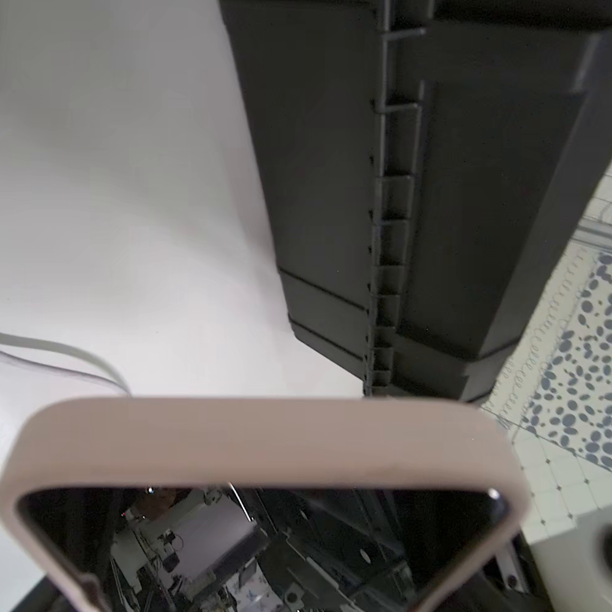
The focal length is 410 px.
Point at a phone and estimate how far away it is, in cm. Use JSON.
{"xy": [256, 535], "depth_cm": 7.7}
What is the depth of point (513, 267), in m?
0.195
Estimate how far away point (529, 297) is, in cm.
21.8
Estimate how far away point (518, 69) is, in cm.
13.4
